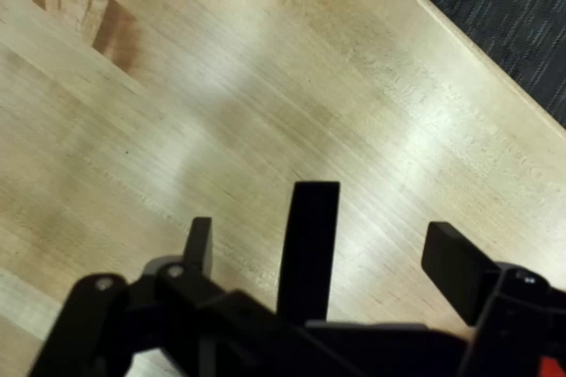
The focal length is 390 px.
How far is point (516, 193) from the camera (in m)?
0.233
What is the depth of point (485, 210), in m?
0.234
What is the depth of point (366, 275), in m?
0.239
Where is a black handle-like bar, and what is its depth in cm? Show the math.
Location: (308, 249)
Endpoints: (283, 250), (333, 255)
Apparent size = sqrt((333 - 283)^2 + (255 - 250)^2) = 50 px
Actual size ≈ 1.9 cm
Distance from the camera = focal length * actual size / apparent size = 390 * 1.9 / 50 = 14.8 cm
